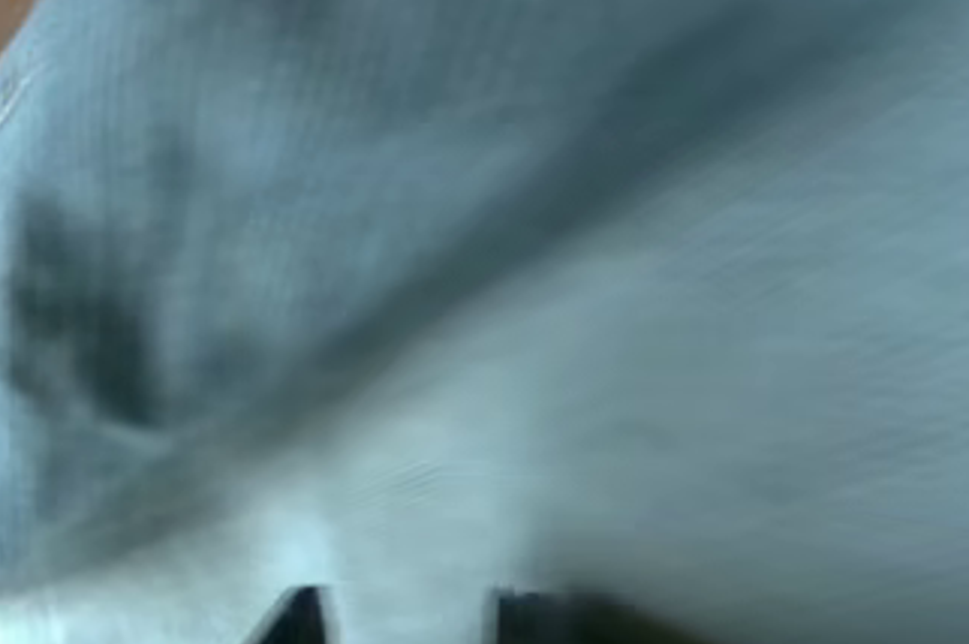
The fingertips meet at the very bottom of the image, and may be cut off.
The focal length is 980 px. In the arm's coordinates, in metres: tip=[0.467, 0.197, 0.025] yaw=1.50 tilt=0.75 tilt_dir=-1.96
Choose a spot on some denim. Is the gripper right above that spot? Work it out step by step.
Denim: at (660, 185)
Where the gripper would land: (615, 520)
Error right in the image ≈ 0.005 m
Error up in the image ≈ 0.041 m
Image right, in the arm's axes = (cos(yaw), sin(yaw)) = (cos(1.50), sin(1.50)) = (0.071, 0.997)
Image up, in the arm's axes = (-sin(yaw), cos(yaw)) = (-0.997, 0.071)
Move = error right · image right + error up · image up = 0.005 · (0.071, 0.997) + 0.041 · (-0.997, 0.071) = (-0.041, 0.008) m
Target = tip + move = (0.467, 0.197) + (-0.041, 0.008) = (0.426, 0.205) m
Distance to move = √((-0.041)² + 0.008²) = 0.042 m
Lined up (within 0.02 m)? 0.042 ≥ 0.02, so no
